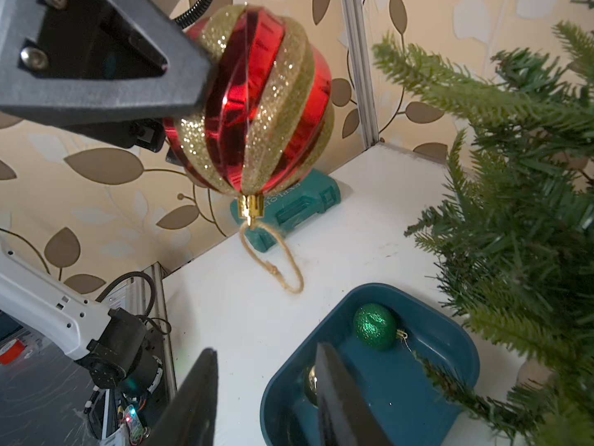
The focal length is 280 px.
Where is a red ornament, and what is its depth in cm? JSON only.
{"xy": [257, 100], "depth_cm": 8.9}
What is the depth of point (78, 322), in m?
0.39
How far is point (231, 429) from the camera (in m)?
0.40
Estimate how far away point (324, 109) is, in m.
0.10
